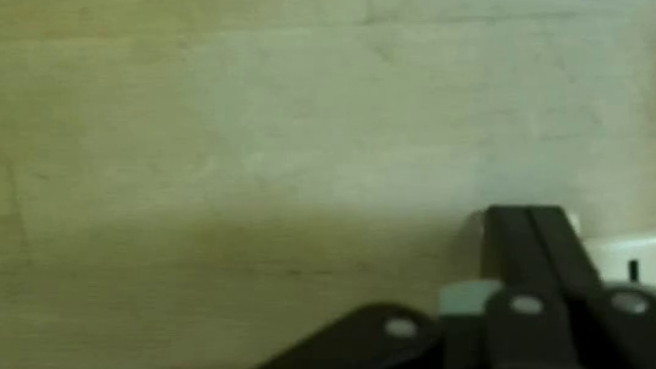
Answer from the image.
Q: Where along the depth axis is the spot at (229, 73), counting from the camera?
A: Approximately 164 mm.
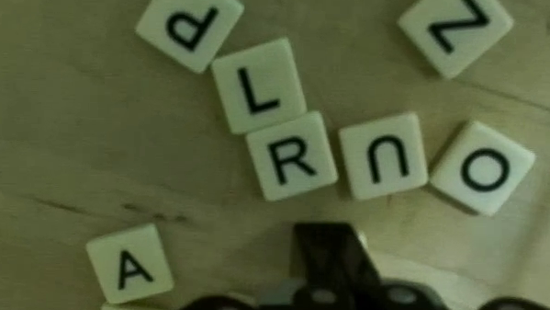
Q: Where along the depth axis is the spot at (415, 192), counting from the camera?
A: Approximately 175 mm.
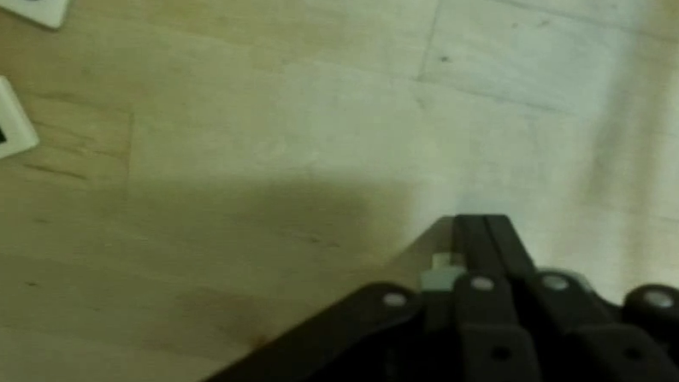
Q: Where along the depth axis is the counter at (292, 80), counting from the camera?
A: Approximately 158 mm.
